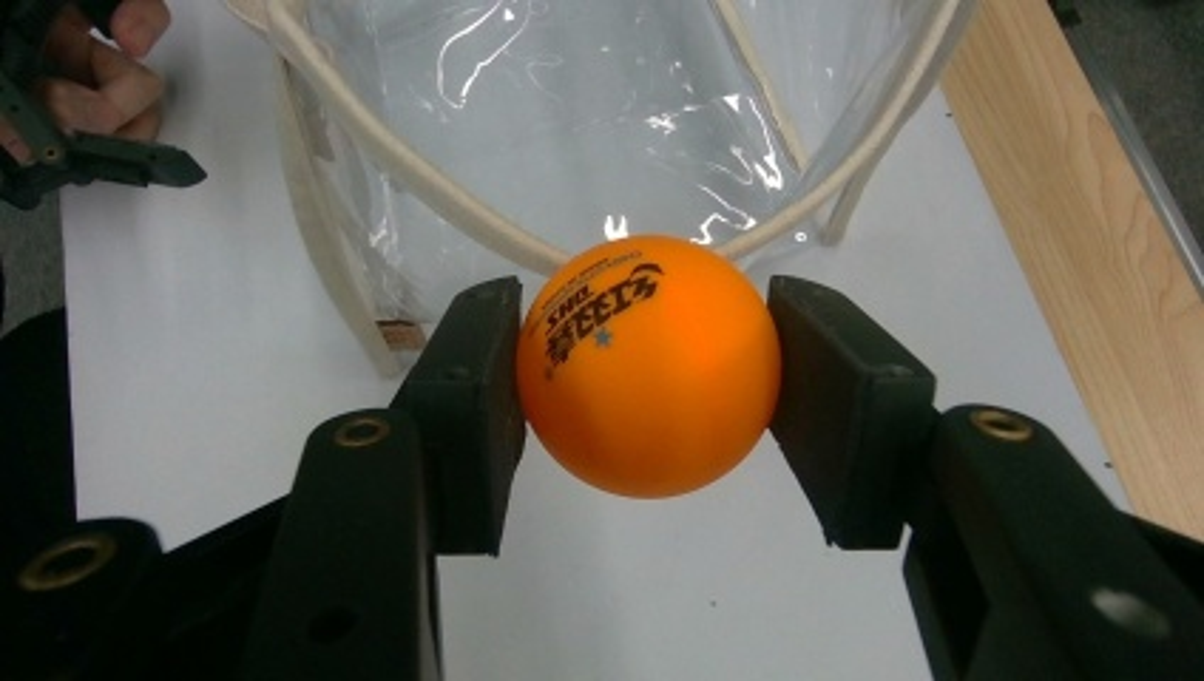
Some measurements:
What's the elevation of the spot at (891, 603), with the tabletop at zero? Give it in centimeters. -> 0.0 centimetres
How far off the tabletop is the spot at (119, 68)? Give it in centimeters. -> 3.9 centimetres
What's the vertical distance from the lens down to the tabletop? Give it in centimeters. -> 30.7 centimetres
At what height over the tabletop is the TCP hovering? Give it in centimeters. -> 19.6 centimetres
